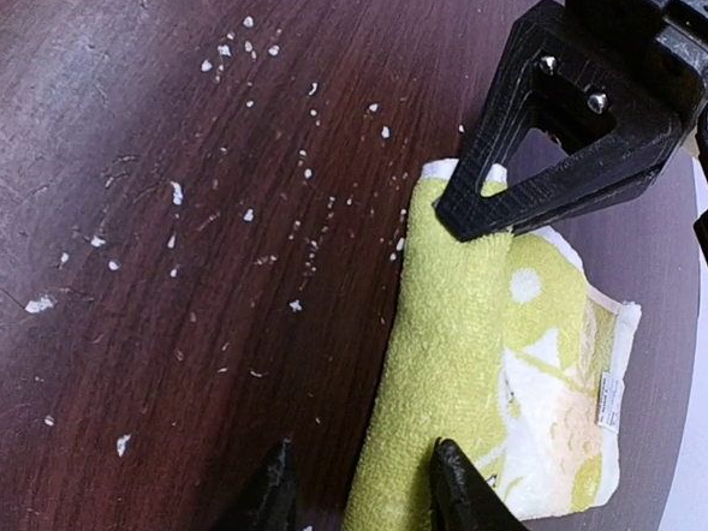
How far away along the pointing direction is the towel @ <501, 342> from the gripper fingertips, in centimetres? 4.6 centimeters.
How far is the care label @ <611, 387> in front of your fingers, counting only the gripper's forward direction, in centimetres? 8.1 centimeters.
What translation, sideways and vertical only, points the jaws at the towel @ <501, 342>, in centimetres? 4.8 centimeters to the right; 0.1 centimeters up.
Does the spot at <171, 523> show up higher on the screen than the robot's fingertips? No.
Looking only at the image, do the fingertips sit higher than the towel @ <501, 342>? No.
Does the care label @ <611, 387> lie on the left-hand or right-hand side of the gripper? Right.
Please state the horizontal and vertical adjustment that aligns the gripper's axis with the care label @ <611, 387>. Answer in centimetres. 14.2 centimeters to the right; 6.6 centimeters down.
